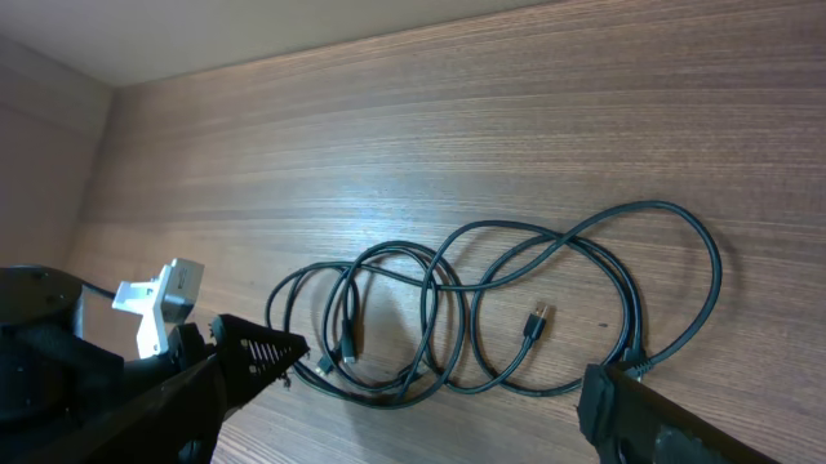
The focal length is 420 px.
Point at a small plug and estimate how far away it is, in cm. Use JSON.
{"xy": [534, 326], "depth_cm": 35.0}
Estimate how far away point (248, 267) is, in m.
0.546
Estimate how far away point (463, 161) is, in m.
0.424
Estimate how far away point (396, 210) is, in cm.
45.1
